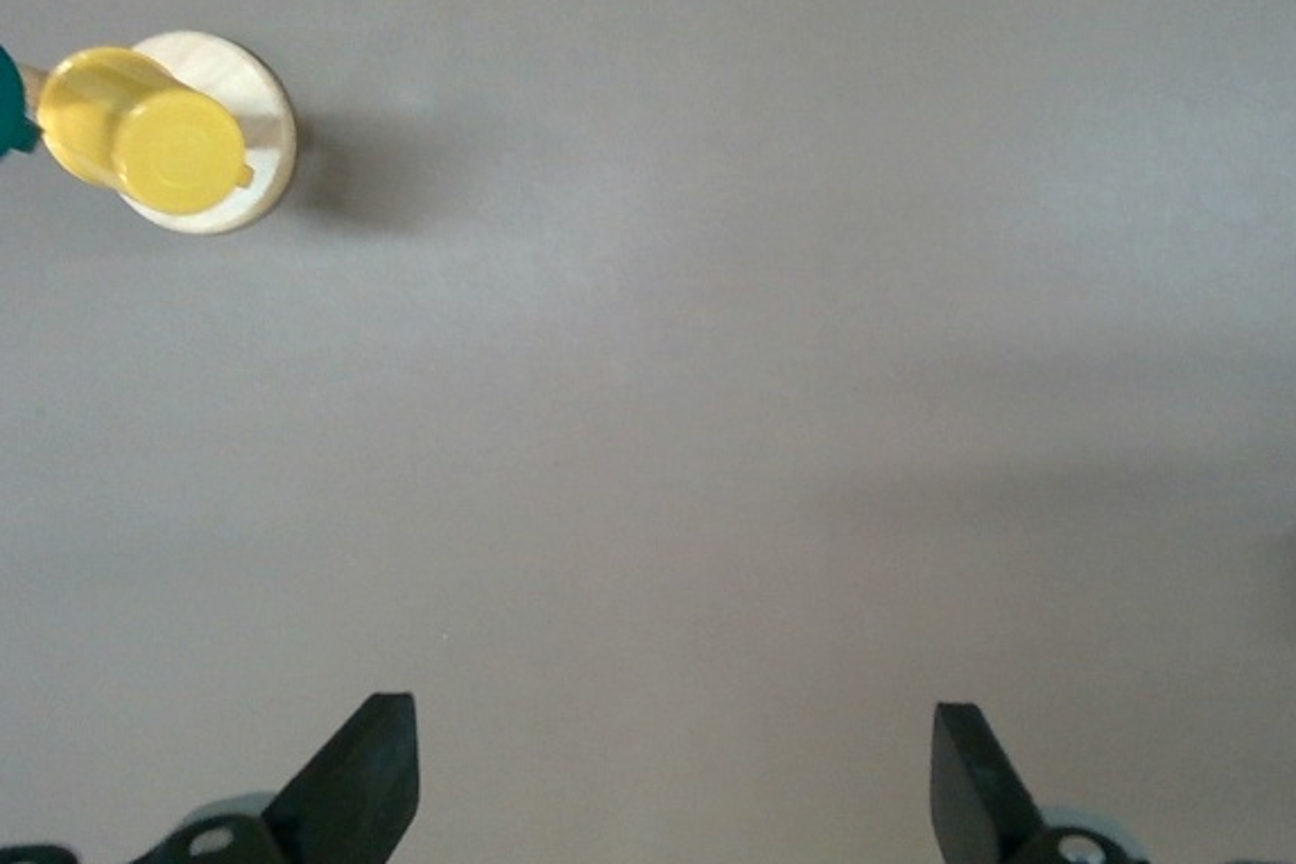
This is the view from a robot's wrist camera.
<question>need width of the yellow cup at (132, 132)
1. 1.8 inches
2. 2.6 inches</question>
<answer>2. 2.6 inches</answer>
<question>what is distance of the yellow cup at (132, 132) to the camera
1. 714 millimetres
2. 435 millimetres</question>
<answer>2. 435 millimetres</answer>
